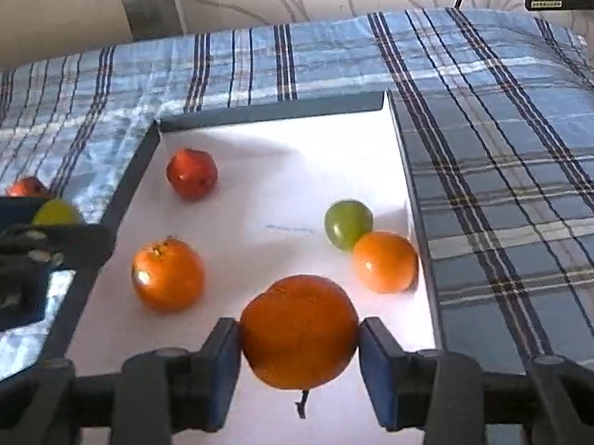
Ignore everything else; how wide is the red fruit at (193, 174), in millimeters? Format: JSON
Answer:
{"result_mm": 33}
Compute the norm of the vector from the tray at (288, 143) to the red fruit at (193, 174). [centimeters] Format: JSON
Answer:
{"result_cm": 7.4}
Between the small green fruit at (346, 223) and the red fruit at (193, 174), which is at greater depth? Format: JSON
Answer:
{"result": "red fruit"}
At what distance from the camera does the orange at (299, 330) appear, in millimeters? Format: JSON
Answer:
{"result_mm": 132}
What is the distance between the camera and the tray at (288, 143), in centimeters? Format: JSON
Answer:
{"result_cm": 38.2}
